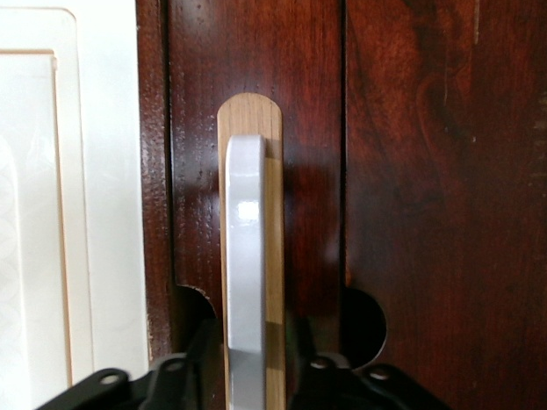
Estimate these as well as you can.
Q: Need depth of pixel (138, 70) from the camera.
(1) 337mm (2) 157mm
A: 2
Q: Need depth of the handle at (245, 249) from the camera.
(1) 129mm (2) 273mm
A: 1
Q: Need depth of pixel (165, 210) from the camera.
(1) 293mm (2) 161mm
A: 2
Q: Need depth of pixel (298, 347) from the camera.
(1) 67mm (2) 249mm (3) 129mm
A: 3
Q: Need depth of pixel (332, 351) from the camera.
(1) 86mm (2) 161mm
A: 2
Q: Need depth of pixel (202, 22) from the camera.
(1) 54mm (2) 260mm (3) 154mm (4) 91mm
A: 3
